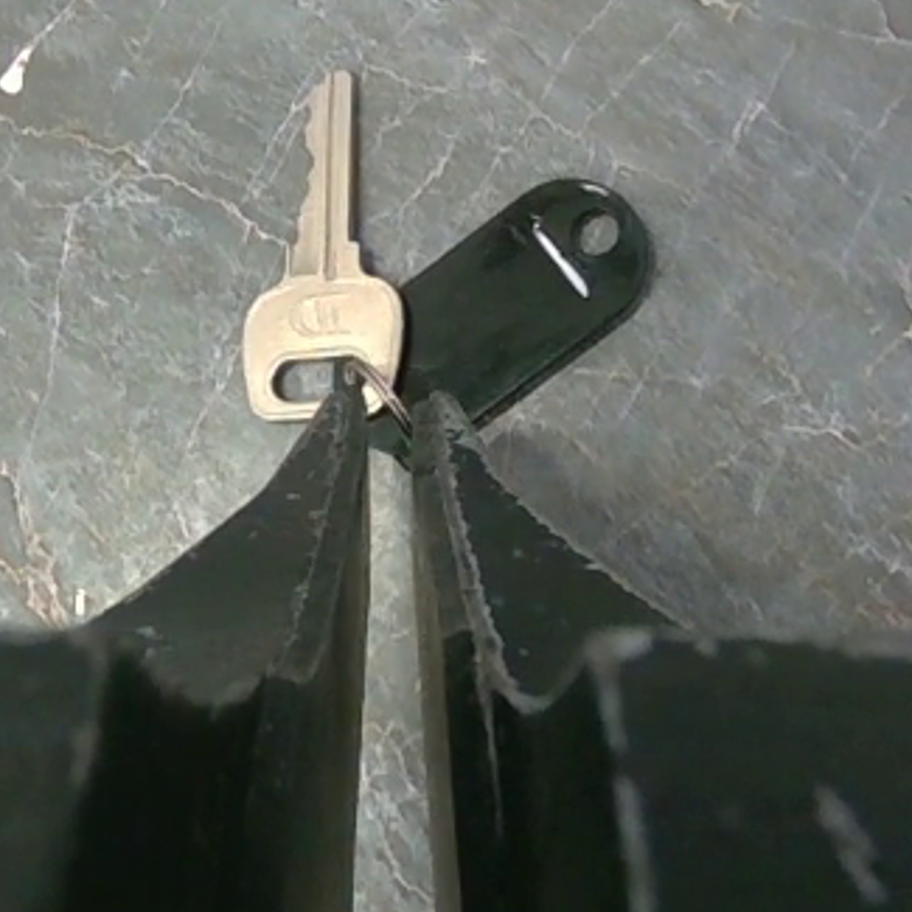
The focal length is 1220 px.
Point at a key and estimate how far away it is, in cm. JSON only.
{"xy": [329, 315], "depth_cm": 17.2}
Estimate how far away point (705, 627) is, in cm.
15.2
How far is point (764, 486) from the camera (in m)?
0.154
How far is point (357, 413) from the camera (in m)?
0.141
